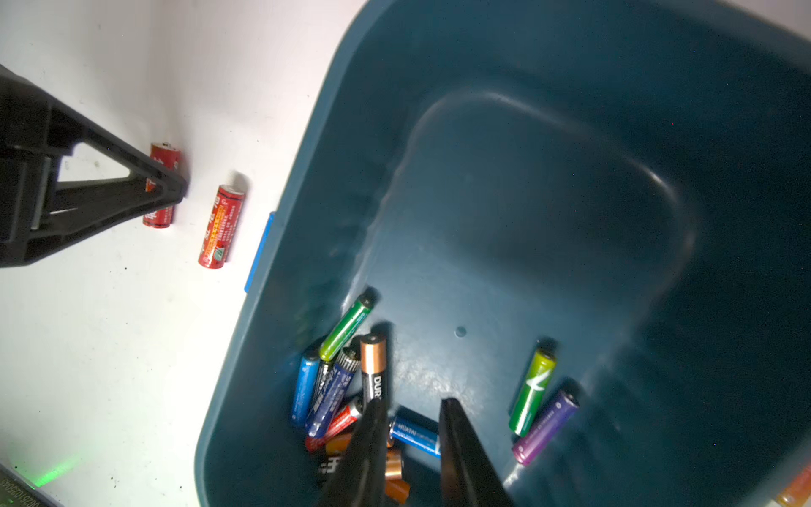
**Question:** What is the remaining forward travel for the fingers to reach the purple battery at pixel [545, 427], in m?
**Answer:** 0.031 metres

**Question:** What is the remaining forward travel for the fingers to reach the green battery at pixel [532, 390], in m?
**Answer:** 0.038 metres

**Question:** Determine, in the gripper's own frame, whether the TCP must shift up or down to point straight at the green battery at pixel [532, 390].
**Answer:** down

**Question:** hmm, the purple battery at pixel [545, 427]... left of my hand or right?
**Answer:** right

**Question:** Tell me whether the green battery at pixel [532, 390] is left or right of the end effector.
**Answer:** right

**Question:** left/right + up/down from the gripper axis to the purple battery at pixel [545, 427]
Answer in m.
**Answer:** right by 0.071 metres / down by 0.052 metres

